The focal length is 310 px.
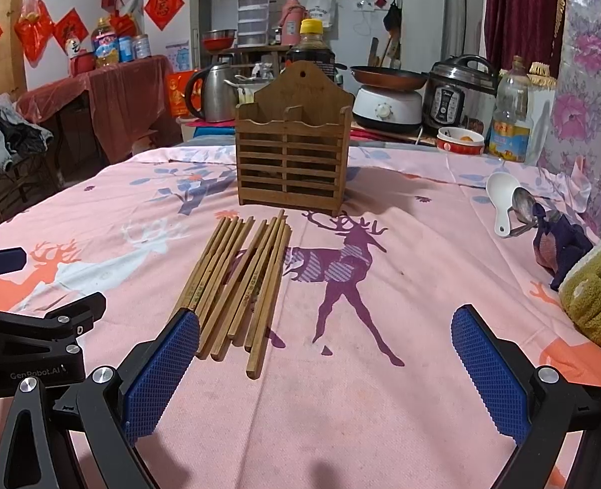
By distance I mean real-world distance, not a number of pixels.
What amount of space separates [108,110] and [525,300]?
197.1 cm

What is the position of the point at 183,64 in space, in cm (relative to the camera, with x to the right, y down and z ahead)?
(-98.2, -141.8, 206.3)

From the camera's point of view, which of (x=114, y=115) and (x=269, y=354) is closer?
(x=269, y=354)

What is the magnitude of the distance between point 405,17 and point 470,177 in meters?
1.910

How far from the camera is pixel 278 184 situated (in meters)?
0.405

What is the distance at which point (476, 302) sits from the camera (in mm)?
235

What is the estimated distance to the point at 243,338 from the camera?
219mm

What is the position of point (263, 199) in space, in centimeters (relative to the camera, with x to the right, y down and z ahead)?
(-5.1, -6.1, 41.7)

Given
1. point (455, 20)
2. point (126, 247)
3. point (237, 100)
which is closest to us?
point (126, 247)

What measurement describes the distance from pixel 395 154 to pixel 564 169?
0.412m

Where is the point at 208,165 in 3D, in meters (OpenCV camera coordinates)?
(-0.186, -0.155, 0.585)

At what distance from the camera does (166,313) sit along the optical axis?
0.235 metres

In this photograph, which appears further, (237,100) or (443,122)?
(237,100)

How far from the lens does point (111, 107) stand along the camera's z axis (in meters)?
1.437

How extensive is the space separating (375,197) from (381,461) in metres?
0.354

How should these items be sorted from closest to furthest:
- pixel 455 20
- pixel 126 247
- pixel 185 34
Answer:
pixel 126 247 → pixel 455 20 → pixel 185 34

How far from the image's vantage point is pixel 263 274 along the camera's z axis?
0.287 metres

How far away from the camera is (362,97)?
871mm

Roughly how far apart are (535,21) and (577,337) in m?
0.866

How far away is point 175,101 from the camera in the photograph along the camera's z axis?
1.899m

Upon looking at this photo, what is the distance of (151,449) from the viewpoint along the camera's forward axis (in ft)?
0.445

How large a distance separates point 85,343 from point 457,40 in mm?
2476

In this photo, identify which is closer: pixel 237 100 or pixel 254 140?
pixel 254 140
